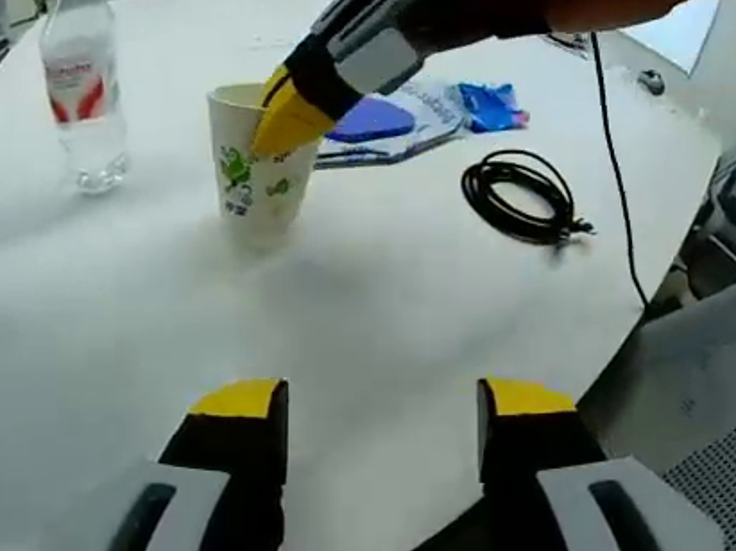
The estimated depth of the blue-and-white packet at <382, 122> from the camera is 0.35 m.
Taking depth into account, the white paper cup at <258, 161> and the blue-and-white packet at <382, 122> are 0.20 m apart.
The z-distance from the camera to the round white table at <391, 328> is 0.21 m.
Between point <323, 228> and point <448, 340>, the greater distance from the camera belongs to point <323, 228>.
From the lens, point <273, 401> is about 0.10 m away.
